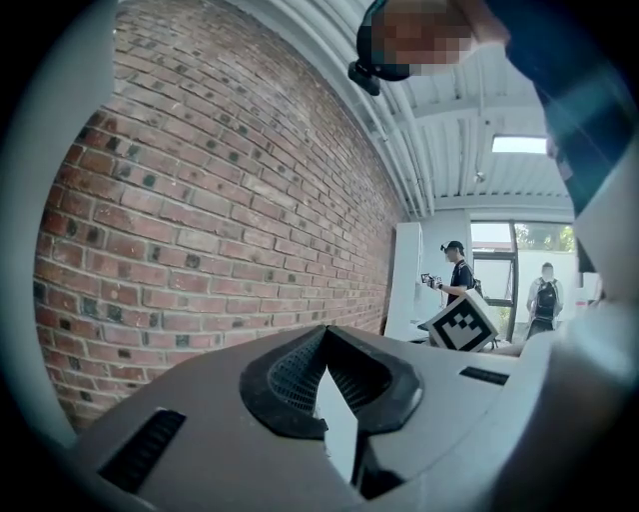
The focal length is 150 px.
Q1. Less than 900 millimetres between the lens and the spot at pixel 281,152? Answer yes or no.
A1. Yes.

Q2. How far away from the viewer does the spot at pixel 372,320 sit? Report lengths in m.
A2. About 1.311 metres from the camera.

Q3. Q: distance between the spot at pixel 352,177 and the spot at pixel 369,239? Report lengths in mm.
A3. roughly 492 millimetres

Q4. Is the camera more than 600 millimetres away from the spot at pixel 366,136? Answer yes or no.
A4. Yes.

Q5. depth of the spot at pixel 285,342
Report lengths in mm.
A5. It's about 84 millimetres away.

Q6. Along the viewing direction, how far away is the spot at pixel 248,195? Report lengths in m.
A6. About 0.455 metres from the camera.

